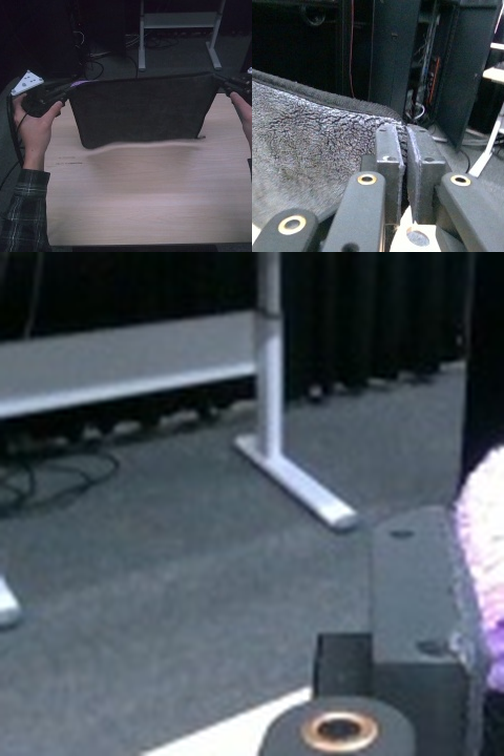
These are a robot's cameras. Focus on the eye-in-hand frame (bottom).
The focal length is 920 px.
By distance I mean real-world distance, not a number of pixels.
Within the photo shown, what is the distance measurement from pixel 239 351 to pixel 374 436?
1.694 ft

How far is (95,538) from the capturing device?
83.43 inches

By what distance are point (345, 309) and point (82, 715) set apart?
63.87 inches

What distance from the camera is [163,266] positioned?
2.30m

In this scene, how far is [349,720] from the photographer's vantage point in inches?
2.80

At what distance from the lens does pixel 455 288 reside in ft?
9.68

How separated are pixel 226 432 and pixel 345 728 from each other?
8.401 feet

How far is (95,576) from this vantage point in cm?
197.9

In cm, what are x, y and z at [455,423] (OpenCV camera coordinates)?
(60.9, -24.0, 268.8)

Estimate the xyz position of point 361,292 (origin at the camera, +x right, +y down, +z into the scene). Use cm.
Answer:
(34.0, -64.0, 277.6)

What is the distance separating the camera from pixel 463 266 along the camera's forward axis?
291.6 centimetres

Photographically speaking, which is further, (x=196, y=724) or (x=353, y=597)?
(x=353, y=597)

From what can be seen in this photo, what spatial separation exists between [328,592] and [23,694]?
61.2 cm

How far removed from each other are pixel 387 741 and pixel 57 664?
1718mm

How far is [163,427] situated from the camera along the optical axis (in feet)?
8.69

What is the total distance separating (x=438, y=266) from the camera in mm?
2873

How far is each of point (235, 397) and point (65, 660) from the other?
1236mm

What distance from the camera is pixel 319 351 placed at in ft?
9.23

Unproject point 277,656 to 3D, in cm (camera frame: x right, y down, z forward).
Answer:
(5.3, 28.2, 171.2)
